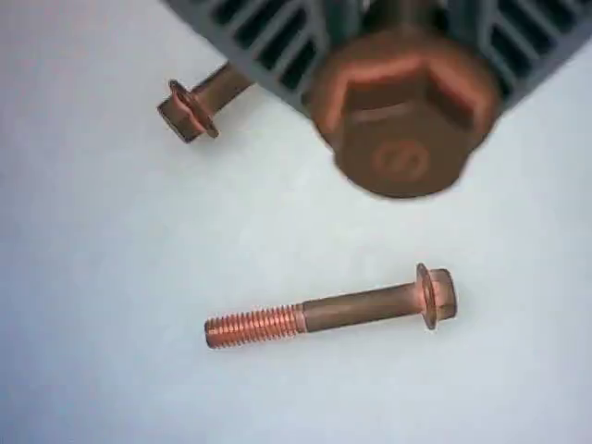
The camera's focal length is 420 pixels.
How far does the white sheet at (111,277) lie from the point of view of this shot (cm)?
29.2 cm.
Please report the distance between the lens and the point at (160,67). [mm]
274 mm.
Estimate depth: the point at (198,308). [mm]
288 mm.
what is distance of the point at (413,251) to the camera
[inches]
10.8 in.
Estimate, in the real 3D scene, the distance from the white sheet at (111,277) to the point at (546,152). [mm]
295 mm.
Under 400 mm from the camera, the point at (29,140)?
Yes.
